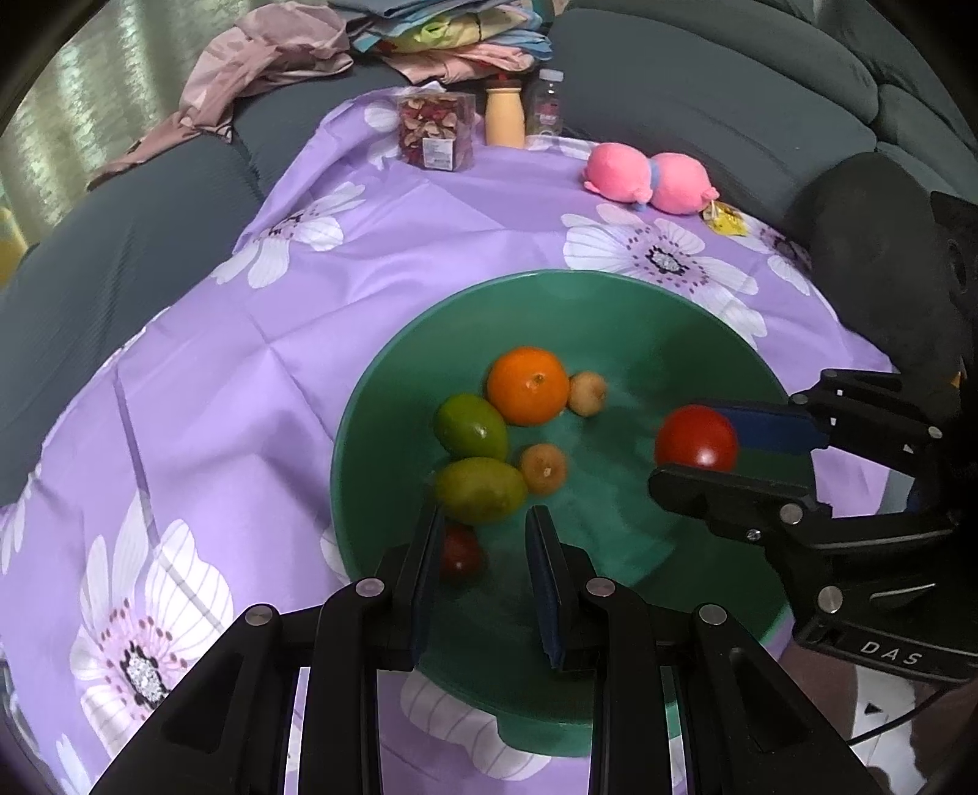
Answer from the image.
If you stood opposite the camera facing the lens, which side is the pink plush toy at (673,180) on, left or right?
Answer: Left.
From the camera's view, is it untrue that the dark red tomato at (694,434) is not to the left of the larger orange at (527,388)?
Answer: No.
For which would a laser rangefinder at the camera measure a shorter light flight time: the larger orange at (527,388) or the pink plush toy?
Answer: The larger orange.
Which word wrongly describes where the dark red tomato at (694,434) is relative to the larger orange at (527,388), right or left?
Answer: Left.
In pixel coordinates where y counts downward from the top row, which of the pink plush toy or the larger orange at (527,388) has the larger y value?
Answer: The larger orange.
